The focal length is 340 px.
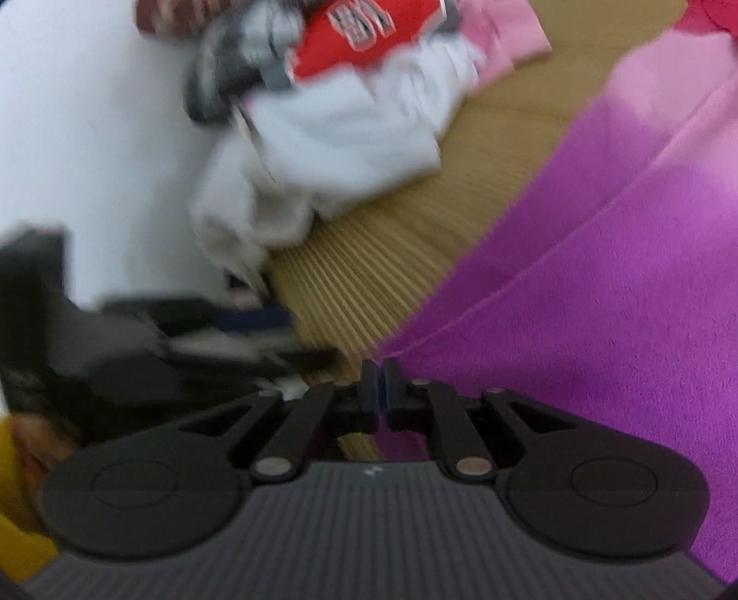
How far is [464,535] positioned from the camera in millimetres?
44

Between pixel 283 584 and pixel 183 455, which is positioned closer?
pixel 283 584

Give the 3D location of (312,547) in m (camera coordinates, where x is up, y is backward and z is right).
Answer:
(-0.034, -0.042, -0.009)

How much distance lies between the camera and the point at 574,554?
0.037 m

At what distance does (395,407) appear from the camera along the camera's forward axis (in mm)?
102

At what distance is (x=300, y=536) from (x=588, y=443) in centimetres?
6.1

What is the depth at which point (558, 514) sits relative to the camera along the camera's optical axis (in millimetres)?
45

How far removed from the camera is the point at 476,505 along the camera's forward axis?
1.98 inches

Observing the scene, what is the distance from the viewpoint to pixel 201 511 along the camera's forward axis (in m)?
0.046

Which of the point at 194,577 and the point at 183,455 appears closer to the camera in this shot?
the point at 194,577

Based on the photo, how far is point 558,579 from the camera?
0.032 m

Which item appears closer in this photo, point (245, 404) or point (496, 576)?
point (496, 576)

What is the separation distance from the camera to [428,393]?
3.96 inches

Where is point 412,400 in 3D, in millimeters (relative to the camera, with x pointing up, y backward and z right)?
(-25, -104, 11)

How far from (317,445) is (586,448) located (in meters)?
0.062

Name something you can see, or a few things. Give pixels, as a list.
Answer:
- garment [577, 300]

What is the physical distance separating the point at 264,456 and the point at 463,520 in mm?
41

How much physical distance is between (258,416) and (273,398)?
0.012 metres
